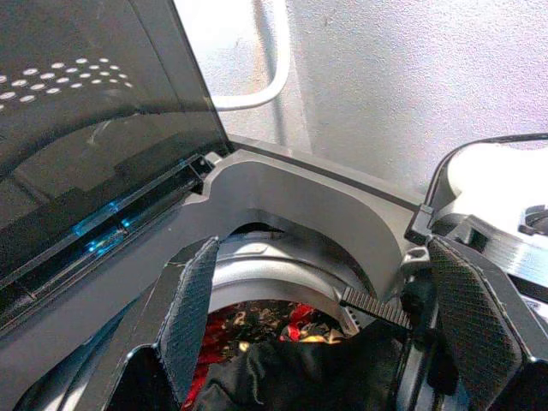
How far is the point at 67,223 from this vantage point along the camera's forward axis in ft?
1.06

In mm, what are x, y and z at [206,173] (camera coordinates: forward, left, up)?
(400, 78, 32)

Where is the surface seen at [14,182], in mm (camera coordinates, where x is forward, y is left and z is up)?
(288, 219, 15)

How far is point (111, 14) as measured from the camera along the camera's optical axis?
307mm

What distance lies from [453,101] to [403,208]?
365mm

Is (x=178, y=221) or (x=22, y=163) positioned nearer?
(x=22, y=163)

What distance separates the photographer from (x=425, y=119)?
61.5 centimetres

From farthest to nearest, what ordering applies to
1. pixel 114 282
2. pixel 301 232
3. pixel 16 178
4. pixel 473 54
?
1. pixel 473 54
2. pixel 301 232
3. pixel 114 282
4. pixel 16 178

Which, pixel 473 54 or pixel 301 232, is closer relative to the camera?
pixel 301 232

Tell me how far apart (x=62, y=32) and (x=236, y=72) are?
364mm

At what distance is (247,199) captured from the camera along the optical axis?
414mm

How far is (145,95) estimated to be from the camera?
1.145ft

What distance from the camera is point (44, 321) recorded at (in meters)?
0.30

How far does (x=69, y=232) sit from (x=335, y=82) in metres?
0.55

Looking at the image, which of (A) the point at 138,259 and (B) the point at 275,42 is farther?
(B) the point at 275,42

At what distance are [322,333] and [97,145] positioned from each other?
411 millimetres

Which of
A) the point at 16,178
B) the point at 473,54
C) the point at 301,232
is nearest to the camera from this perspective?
the point at 16,178

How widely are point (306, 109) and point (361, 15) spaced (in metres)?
0.22

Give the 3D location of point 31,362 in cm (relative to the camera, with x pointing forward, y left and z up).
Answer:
(30.7, 21.9, -14.7)

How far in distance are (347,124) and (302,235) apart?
0.40 m

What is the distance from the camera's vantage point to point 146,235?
362 millimetres

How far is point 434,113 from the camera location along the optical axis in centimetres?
60.1

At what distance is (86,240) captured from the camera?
33.4 centimetres
